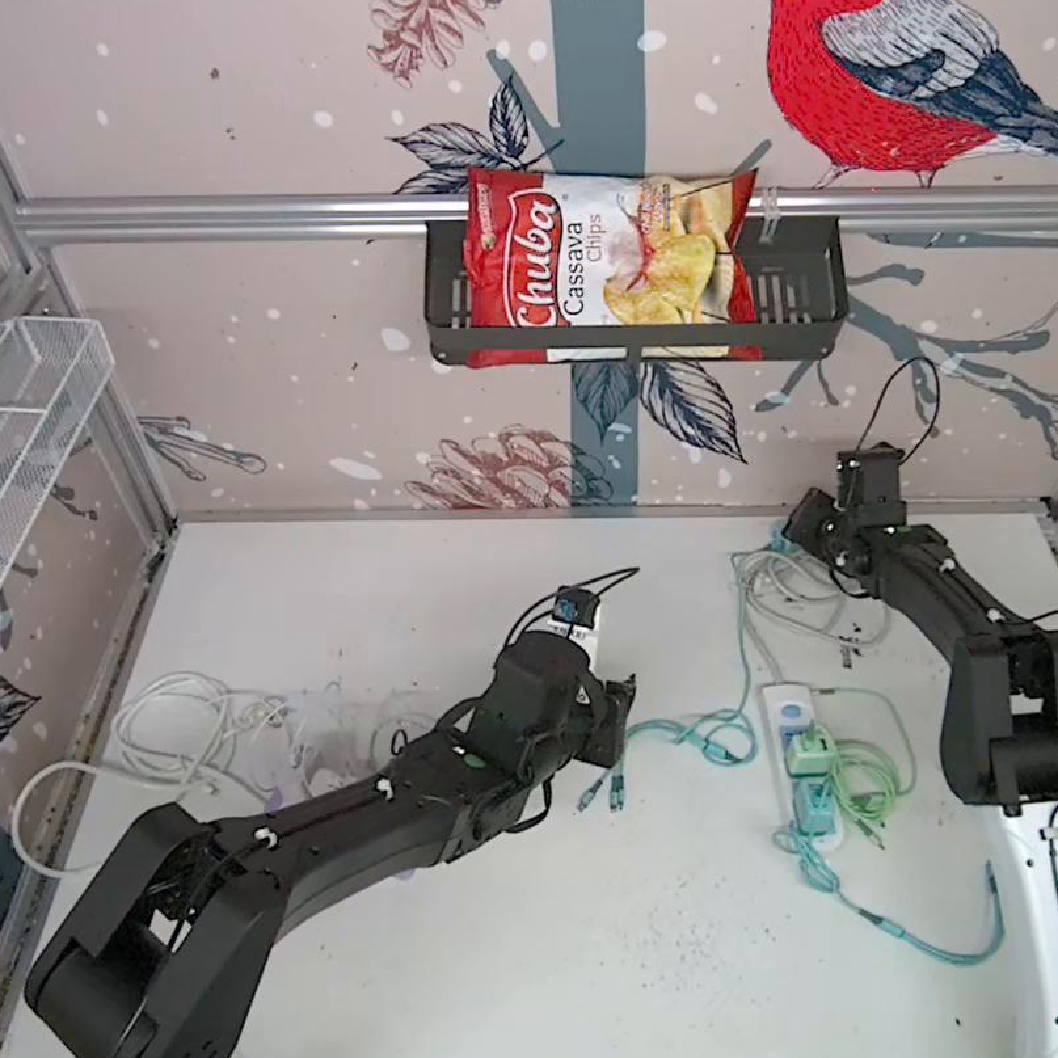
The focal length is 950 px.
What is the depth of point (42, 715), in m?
1.016
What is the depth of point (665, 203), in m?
0.881
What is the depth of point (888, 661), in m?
1.094
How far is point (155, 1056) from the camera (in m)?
0.441
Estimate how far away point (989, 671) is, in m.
0.711
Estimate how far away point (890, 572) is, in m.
0.877
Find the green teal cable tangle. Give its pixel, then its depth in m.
(730, 724), 1.036 m
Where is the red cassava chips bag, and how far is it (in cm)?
(543, 248), 90.5 cm
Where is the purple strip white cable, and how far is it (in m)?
(222, 741), 1.018 m
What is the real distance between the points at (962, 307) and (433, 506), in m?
0.695
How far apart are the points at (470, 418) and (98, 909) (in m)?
0.822
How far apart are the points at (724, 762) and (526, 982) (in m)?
0.303
